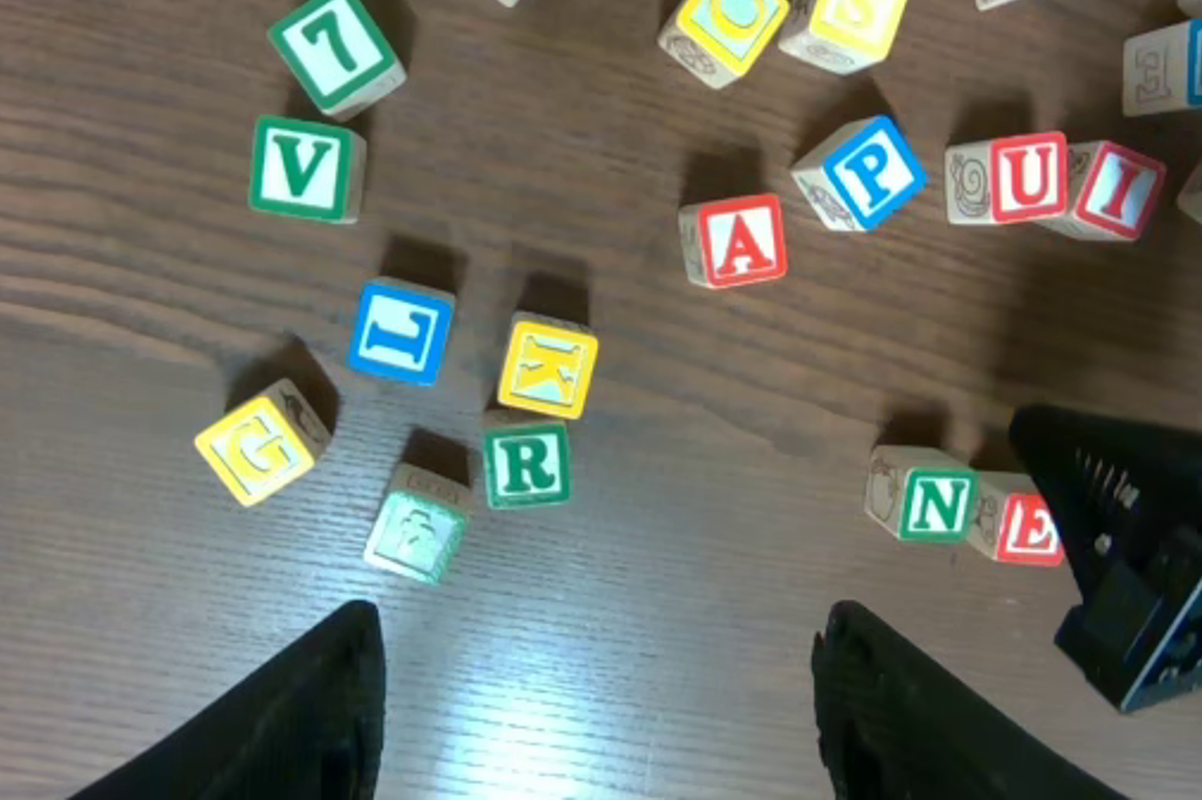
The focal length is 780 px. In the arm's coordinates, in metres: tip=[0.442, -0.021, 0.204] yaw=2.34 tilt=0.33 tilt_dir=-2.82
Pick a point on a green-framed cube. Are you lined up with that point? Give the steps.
Green-framed cube: pixel (310, 155)
Spot straight below the gripper: (514, 387)
Error right in the picture: about -0.065 m
Error up in the picture: about 0.077 m
Picture right, in the arm's axes = (cos(yaw), sin(yaw)) = (cos(2.34), sin(2.34)) = (-0.696, 0.718)
Picture up, in the arm's axes = (-sin(yaw), cos(yaw)) = (-0.718, -0.696)
Move = error right * picture right + error up * picture up = -0.065 * (-0.696, 0.718) + 0.077 * (-0.718, -0.696) = (-0.010, -0.100) m
New position = tip + move = (0.442, -0.021) + (-0.010, -0.100) = (0.432, -0.121) m
Distance to move = sqrt((-0.010)^2 + (-0.100)^2) = 0.100 m
Lined up (within 0.02 m)? 0.100 >= 0.02, so no
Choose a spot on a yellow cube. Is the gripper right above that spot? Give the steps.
Yellow cube: pixel (553, 346)
Spot straight below the gripper: (514, 387)
Error right in the picture: about 0.014 m
Error up in the picture: about 0.014 m
Picture right, in the arm's axes = (cos(yaw), sin(yaw)) = (cos(2.34), sin(2.34)) = (-0.696, 0.718)
Picture up, in the arm's axes = (-sin(yaw), cos(yaw)) = (-0.718, -0.696)
Move = error right * picture right + error up * picture up = 0.014 * (-0.696, 0.718) + 0.014 * (-0.718, -0.696) = (-0.020, 0.000) m
New position = tip + move = (0.442, -0.021) + (-0.020, 0.000) = (0.422, -0.021) m
Distance to move = sqrt((-0.020)^2 + 0.000^2) = 0.02000 m
Lined up (within 0.02 m)? 0.02000 >= 0.02, so no
